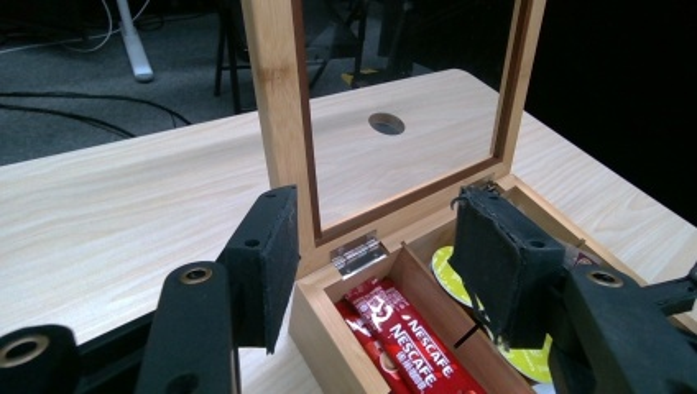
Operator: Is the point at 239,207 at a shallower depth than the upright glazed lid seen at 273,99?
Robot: Nope
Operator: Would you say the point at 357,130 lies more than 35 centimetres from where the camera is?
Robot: Nope
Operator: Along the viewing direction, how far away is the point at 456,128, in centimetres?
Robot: Roughly 27.3 centimetres
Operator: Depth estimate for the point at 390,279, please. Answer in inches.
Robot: Roughly 10.6 inches
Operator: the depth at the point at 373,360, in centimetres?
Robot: Roughly 21.9 centimetres
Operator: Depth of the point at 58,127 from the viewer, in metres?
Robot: Roughly 1.215 metres
